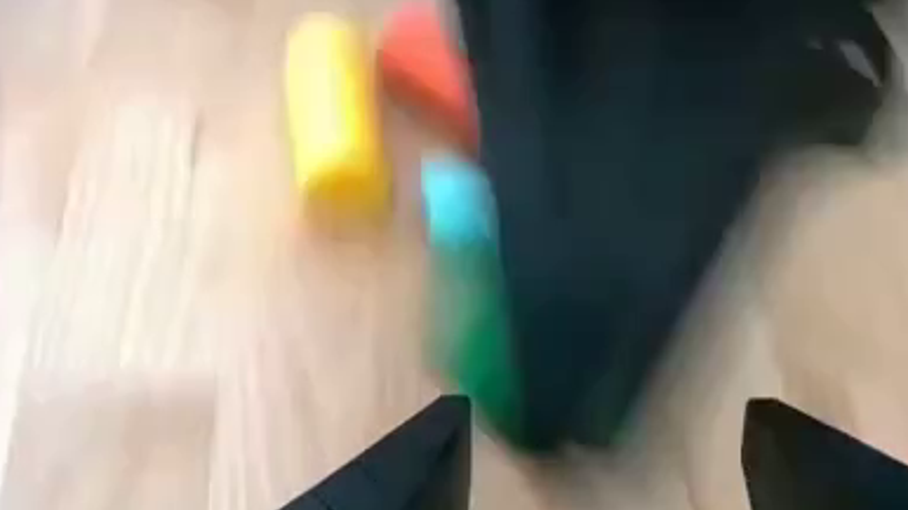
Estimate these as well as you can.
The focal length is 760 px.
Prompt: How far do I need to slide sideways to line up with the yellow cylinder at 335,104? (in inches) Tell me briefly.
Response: Roughly 3.1 inches left.

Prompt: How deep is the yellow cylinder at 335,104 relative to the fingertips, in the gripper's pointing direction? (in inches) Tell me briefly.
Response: The yellow cylinder at 335,104: 6.2 inches.

